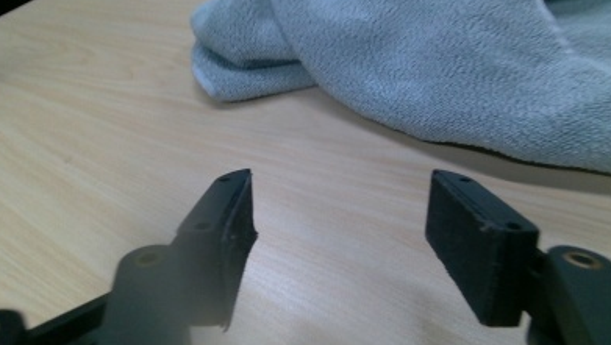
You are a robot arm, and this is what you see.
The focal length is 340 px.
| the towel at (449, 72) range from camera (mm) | 165 |
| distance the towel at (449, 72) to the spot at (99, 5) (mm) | 460 |
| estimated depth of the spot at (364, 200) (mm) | 158 |
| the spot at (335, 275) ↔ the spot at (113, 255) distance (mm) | 111 |
